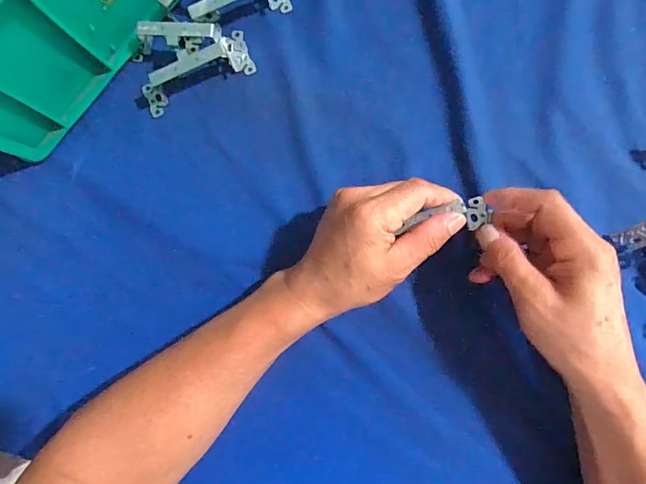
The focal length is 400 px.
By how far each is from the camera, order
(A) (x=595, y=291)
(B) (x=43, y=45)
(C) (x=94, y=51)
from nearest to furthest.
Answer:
(A) (x=595, y=291), (B) (x=43, y=45), (C) (x=94, y=51)

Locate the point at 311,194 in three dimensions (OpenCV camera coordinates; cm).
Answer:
(-1.0, -4.1, 35.3)

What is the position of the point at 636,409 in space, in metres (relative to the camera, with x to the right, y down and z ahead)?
(0.193, 0.103, 0.250)

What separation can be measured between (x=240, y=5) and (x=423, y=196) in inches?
10.42

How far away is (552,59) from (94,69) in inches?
15.93

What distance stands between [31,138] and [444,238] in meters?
0.373

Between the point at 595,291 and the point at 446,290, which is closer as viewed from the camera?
the point at 595,291

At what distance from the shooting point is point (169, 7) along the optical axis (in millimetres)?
363

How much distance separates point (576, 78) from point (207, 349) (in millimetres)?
374

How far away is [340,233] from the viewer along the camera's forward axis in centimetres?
27.5

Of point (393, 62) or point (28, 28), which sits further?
point (393, 62)

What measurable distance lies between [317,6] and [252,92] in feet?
0.336

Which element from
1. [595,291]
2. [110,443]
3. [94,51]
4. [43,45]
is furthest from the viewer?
[94,51]

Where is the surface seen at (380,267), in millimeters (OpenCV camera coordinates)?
(39, 17, 279)

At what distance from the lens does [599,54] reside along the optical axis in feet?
1.129

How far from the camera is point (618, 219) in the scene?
32.9 cm

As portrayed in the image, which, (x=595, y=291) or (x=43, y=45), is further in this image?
(x=43, y=45)

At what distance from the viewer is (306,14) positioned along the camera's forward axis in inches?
14.87

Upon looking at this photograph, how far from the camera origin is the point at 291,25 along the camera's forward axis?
0.378 metres

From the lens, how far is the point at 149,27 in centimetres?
36.0

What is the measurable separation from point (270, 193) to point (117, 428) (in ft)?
0.692

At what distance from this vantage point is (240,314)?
307 millimetres

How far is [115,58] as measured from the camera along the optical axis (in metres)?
0.374
